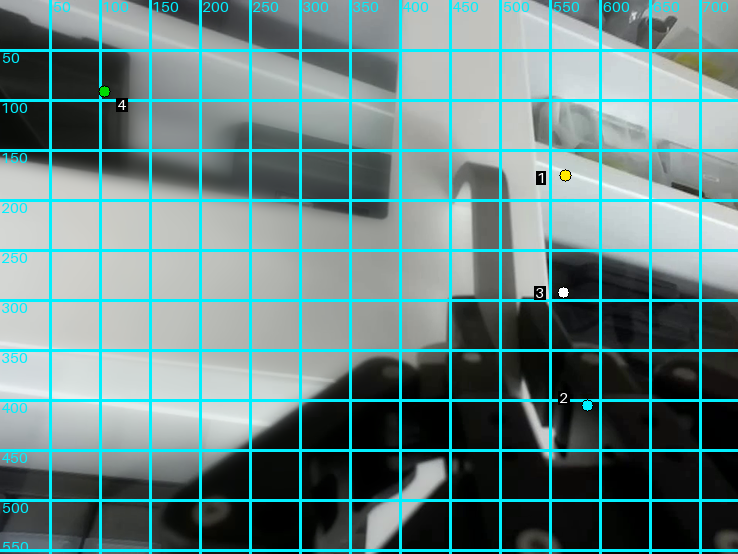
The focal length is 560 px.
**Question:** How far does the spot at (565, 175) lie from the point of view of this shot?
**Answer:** The spot at (565, 175) sits about 490 millimetres away.

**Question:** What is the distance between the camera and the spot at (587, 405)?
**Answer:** 109 millimetres, roughly.

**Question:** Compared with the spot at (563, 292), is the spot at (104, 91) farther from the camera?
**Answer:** No

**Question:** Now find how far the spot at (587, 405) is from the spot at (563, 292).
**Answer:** 503 millimetres or so.

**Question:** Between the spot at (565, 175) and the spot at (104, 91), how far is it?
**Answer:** Best guess: 370 millimetres.

